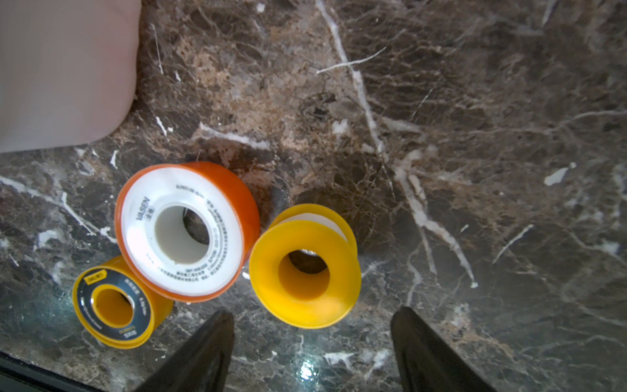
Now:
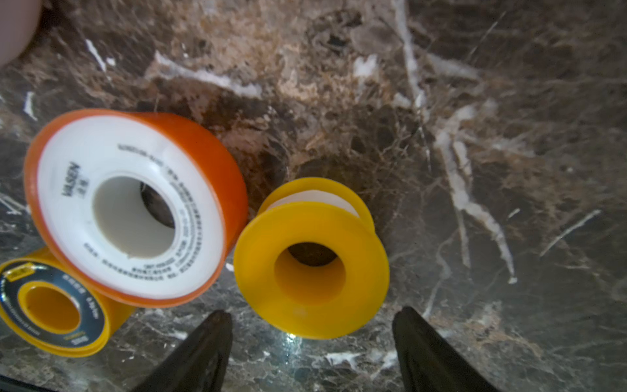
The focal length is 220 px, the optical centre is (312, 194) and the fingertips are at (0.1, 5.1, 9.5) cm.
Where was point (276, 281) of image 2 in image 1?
[279, 279]
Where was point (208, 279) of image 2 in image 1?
[230, 279]
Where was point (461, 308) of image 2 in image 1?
[435, 310]
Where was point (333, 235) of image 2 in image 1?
[321, 245]
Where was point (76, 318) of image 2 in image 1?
[130, 314]
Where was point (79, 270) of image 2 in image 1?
[140, 273]
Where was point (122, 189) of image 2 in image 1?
[174, 215]
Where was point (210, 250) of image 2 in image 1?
[232, 257]
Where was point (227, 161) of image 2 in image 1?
[246, 193]
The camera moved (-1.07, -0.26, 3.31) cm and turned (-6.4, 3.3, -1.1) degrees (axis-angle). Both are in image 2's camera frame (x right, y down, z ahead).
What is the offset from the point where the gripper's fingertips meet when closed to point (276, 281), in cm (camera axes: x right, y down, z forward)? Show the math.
Match in image 1: (279, 279)
Lens distortion: small
Without the rotation = (279, 279) rotated by (6.4, -3.3, 1.1) degrees = (266, 252)
Parallax in y = 252 - 281 = -29 px
Pixels from centre = 252 - 194 = 58 px
Depth = (focal length · move down - pixels from centre · move ahead) / parallax = (220 · (-0.26) - 58 · 3.31) / (-29) = (-57.2 - 191.98) / (-29) = -249.18 / (-29) = 8.6 cm
Right of the camera ≈ -1.4 cm
Down from the camera ≈ 3.2 cm
From the fingertips = (right, down, depth) - fingertips = (-1.4, 3.2, 8.6) - (0.1, 5.1, 9.5) = (-1.5, -1.9, -0.9) cm
Between the fingers? no
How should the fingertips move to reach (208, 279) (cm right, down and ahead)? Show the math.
Match in image 1: (230, 279)
Lens distortion: small
Without the rotation = (230, 279) rotated by (6.4, -3.3, 1.1) degrees = (217, 252)
Parallax in y = 252 - 279 = -27 px
Pixels from centre = 252 - 194 = 58 px
Depth = (focal length · move down - pixels from centre · move ahead) / parallax = (220 · (-0.26) - 58 · 3.31) / (-27) = (-57.2 - 191.98) / (-27) = -249.18 / (-27) = 9.2 cm
Right of the camera ≈ -4.4 cm
Down from the camera ≈ 3.3 cm
From the fingertips = (right, down, depth) - fingertips = (-4.4, 3.3, 9.2) - (0.1, 5.1, 9.5) = (-4.5, -1.8, -0.3) cm
Between the fingers? maybe
